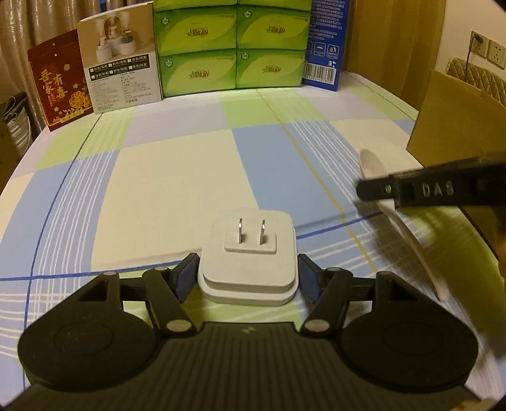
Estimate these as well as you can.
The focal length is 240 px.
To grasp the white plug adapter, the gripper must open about 6cm.
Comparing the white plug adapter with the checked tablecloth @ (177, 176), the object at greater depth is the checked tablecloth.
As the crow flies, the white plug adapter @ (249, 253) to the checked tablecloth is 13cm.
